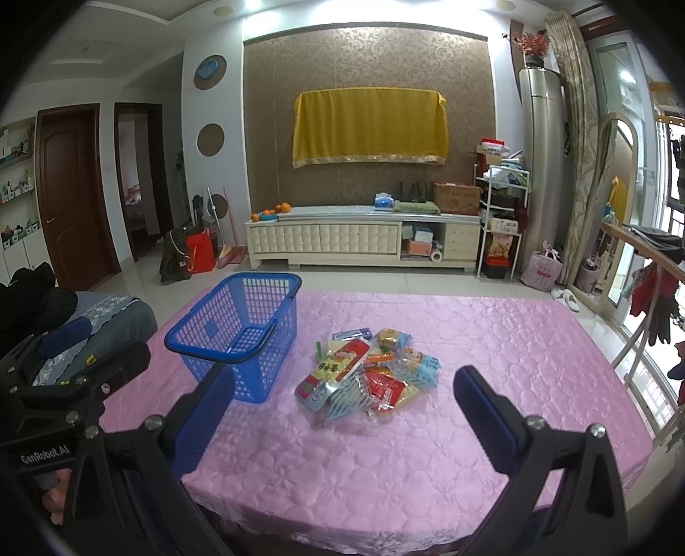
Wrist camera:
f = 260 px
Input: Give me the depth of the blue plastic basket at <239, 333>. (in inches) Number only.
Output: 22.0
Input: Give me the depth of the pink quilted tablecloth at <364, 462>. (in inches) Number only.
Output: 11.8
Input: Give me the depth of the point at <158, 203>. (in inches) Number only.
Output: 114.5
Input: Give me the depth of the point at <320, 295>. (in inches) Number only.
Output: 27.9
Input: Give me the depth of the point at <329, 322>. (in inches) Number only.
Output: 23.6
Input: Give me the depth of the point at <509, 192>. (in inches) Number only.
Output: 57.9
